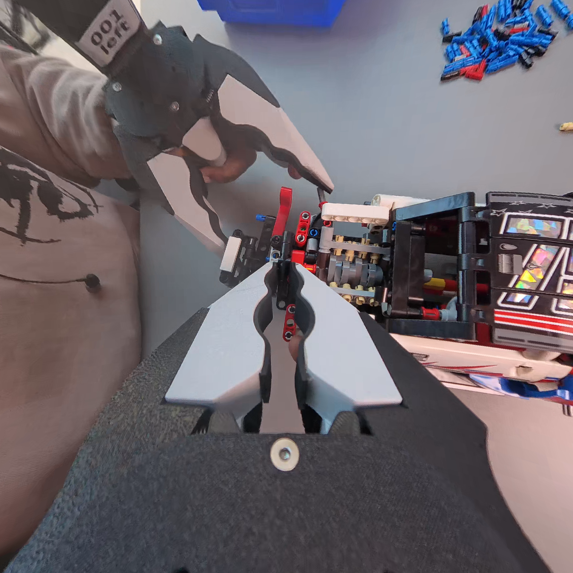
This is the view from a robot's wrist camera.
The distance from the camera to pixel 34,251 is 21.6 centimeters.
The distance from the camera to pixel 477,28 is 23.6 centimeters.
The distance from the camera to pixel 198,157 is 18.4 centimeters.
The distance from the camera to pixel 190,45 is 15.6 centimeters.
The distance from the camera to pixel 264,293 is 10.5 centimeters.
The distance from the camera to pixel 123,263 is 28.0 centimeters.
